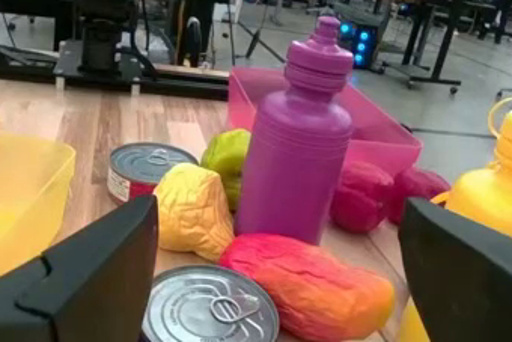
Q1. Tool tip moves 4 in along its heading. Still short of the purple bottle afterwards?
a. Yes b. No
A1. a

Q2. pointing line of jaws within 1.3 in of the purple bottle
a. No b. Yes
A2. a

